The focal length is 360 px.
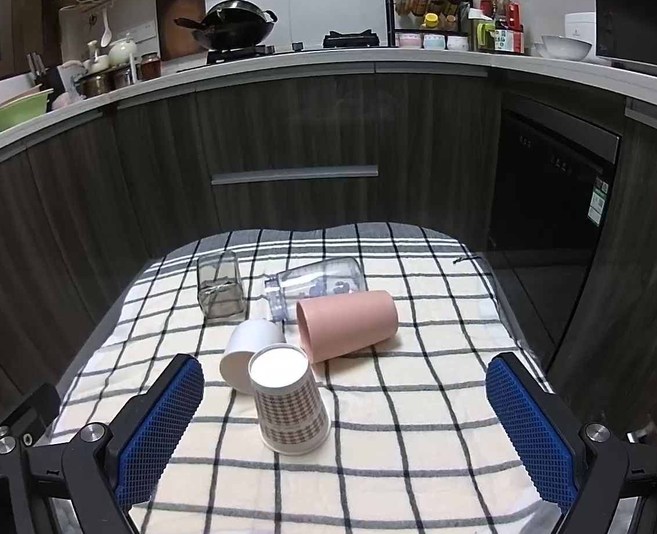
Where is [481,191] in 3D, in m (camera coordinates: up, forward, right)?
(0.259, 1.131, 0.524)

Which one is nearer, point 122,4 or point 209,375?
point 209,375

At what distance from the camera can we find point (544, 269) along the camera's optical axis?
76.2 cm

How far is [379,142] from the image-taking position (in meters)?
1.08

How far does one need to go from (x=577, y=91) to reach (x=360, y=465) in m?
0.73

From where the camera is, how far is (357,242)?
0.63 metres

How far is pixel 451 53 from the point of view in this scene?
0.88 metres

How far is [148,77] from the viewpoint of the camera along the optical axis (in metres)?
1.36

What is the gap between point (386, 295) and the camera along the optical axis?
0.41 metres

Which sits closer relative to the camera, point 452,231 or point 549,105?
point 549,105

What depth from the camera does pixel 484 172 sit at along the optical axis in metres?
1.09

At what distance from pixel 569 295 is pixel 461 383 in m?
0.47

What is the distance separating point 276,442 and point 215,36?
4.401ft

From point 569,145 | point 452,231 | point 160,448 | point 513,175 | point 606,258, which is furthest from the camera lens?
point 452,231

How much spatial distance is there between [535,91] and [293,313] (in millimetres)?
779

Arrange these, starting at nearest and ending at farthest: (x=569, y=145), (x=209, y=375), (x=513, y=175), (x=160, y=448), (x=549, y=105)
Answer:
(x=160, y=448)
(x=209, y=375)
(x=569, y=145)
(x=549, y=105)
(x=513, y=175)

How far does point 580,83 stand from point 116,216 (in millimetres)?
1470

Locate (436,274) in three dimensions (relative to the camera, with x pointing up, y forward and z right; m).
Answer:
(-0.012, 0.528, 0.164)

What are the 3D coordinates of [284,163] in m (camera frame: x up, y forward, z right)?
(0.343, 1.151, -0.147)

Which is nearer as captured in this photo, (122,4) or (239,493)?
(239,493)

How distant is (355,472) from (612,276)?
0.53 meters

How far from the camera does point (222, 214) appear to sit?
4.165 feet

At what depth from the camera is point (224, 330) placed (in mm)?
462
